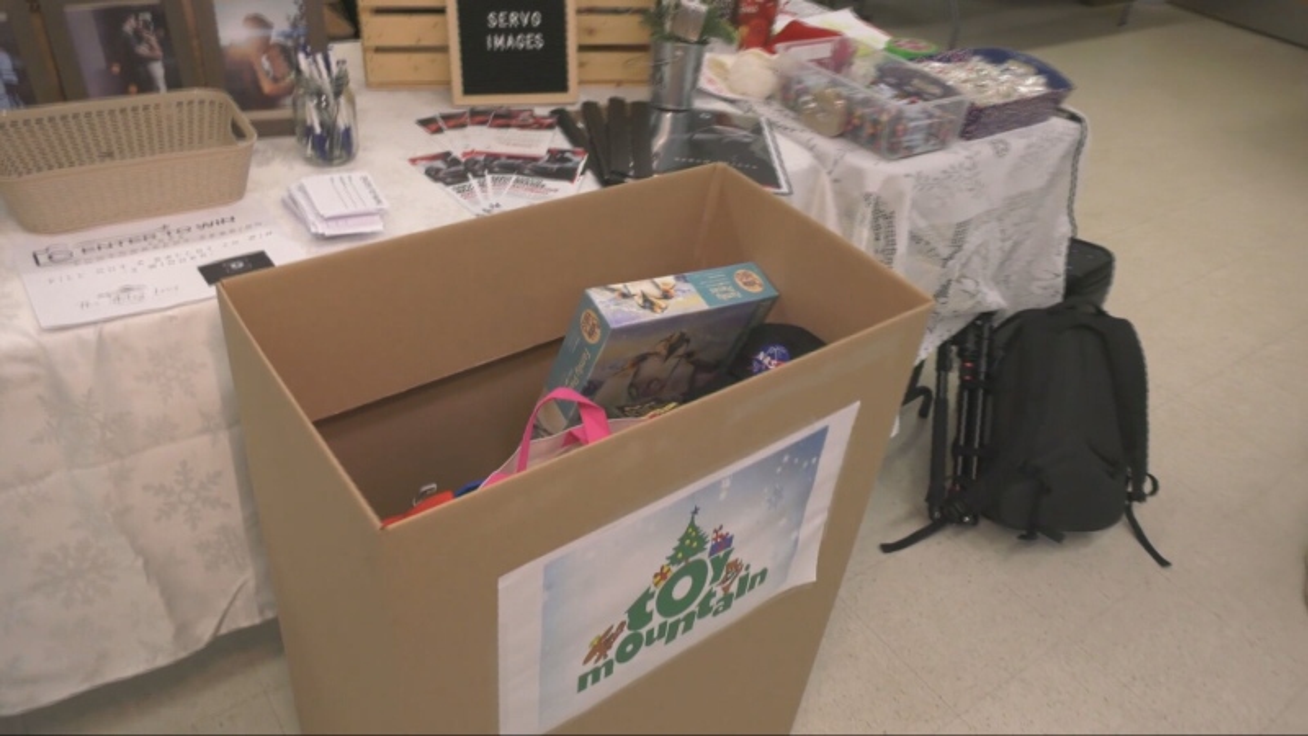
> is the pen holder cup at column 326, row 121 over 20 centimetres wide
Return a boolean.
false
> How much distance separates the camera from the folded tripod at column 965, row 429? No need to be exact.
242 centimetres
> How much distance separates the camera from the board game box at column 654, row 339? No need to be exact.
165 centimetres
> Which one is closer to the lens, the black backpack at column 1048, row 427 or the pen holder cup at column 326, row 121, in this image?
the pen holder cup
